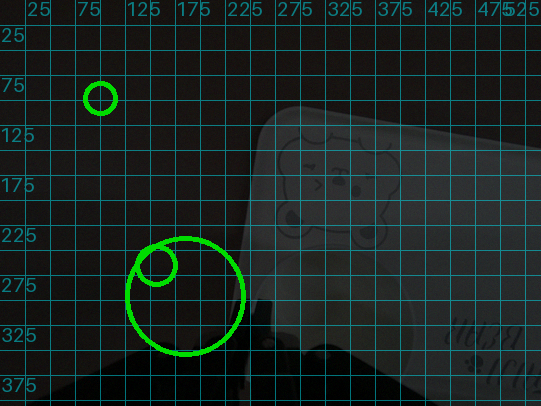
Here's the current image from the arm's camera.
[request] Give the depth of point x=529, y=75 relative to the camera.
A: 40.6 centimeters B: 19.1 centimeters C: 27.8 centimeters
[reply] C
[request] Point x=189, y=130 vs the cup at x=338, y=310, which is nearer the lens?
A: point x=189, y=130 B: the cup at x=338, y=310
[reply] B
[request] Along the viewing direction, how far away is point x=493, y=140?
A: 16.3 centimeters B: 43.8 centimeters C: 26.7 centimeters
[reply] C
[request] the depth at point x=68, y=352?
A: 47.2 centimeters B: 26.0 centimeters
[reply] B
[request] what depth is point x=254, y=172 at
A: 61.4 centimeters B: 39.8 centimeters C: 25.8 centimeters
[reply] C
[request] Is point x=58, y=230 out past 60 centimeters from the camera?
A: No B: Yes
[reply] A
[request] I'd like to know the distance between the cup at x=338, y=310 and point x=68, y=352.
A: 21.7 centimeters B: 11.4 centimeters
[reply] A
